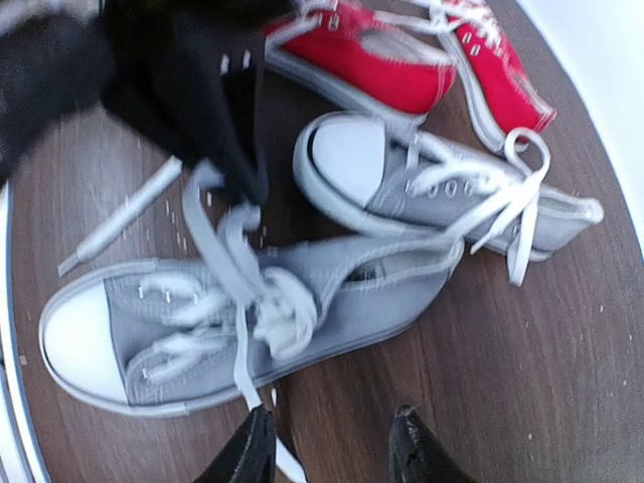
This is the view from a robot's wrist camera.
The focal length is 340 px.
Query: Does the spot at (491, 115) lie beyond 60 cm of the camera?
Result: no
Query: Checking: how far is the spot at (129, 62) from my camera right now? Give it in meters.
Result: approximately 0.096 m
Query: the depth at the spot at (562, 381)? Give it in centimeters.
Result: approximately 25.8 cm
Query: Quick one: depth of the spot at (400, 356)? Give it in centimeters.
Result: approximately 23.0 cm
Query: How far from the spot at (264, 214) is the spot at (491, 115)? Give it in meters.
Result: approximately 0.227 m
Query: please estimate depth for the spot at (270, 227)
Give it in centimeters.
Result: approximately 23.3 cm
